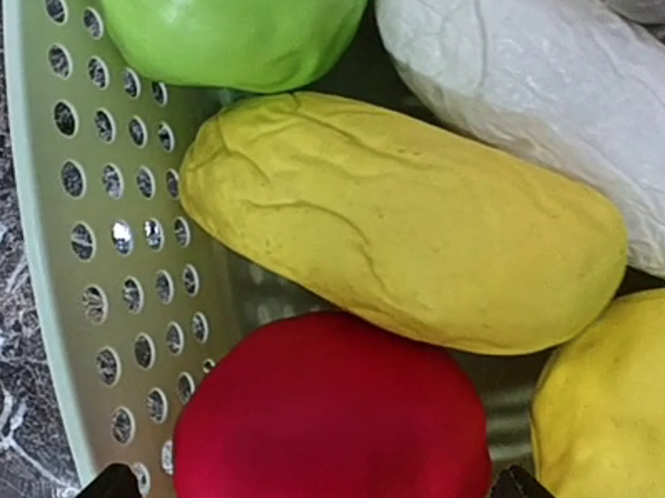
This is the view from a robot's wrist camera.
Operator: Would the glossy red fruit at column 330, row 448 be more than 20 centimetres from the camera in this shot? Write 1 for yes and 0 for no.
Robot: 0
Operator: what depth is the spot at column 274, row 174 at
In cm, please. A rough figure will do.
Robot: The camera is 13 centimetres from the spot at column 274, row 174.
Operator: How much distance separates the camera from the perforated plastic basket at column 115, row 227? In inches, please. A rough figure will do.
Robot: Roughly 5 inches.
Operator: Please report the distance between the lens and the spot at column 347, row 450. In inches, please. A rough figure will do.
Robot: It's 4 inches away.
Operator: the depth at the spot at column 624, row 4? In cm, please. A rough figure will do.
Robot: Maybe 11 centimetres.
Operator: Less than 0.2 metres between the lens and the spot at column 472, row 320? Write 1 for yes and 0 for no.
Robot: 1
